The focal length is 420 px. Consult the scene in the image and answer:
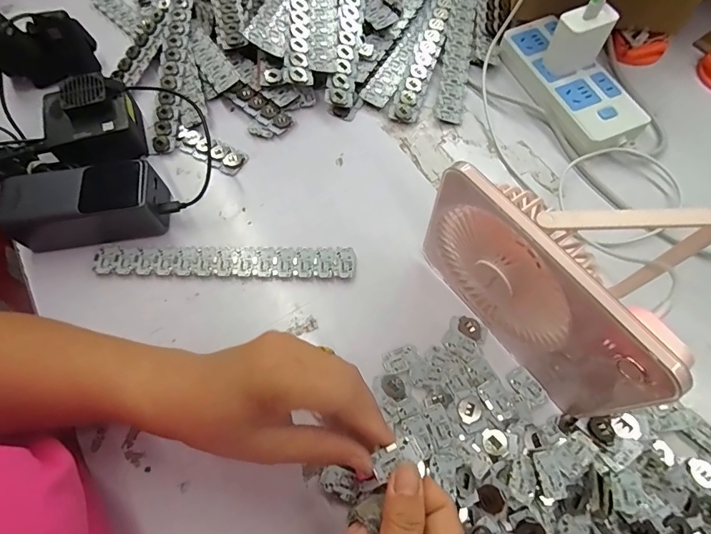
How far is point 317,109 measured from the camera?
1.483 ft

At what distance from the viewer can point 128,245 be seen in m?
0.388

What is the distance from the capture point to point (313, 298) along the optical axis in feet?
1.190

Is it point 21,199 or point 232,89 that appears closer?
point 21,199

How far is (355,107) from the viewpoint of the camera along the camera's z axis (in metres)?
0.447

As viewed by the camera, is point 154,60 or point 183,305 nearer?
point 183,305

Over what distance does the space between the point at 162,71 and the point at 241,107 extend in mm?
101

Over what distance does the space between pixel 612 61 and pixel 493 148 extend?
18.3 centimetres

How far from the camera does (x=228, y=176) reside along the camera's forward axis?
419 millimetres

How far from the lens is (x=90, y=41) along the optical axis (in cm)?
47.1

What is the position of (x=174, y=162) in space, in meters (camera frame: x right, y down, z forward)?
(-0.187, -0.108, 0.430)

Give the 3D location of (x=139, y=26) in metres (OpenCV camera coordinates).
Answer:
(-0.258, -0.288, 0.498)

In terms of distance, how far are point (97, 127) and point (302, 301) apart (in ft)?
0.842

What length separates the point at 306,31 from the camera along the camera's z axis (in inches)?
17.52

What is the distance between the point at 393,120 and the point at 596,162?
8.12 inches

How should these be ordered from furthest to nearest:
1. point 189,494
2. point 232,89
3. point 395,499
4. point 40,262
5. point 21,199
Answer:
point 232,89 > point 40,262 > point 21,199 > point 189,494 > point 395,499

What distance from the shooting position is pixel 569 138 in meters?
0.410

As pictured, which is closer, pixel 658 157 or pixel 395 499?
pixel 395 499

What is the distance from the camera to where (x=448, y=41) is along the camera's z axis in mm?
464

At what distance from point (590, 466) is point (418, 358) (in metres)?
0.138

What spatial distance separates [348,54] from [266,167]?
15.6 centimetres

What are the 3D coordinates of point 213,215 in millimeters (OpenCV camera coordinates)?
(-137, -50, 403)

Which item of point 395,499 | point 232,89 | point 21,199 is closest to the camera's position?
point 395,499
